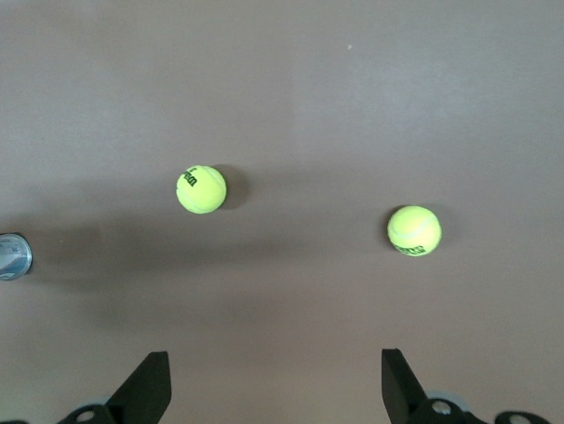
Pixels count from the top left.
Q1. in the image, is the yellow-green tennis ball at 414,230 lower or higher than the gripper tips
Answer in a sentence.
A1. The yellow-green tennis ball at 414,230 is higher in the image.

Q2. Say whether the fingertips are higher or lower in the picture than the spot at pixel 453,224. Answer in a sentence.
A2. In the picture, the fingertips appear lower than the spot at pixel 453,224.

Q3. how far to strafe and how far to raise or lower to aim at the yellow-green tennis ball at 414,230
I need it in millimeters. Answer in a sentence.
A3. Jog 163 mm right and 17 mm up.

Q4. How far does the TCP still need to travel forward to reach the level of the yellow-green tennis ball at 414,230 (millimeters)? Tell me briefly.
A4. 307 mm along the approach axis.

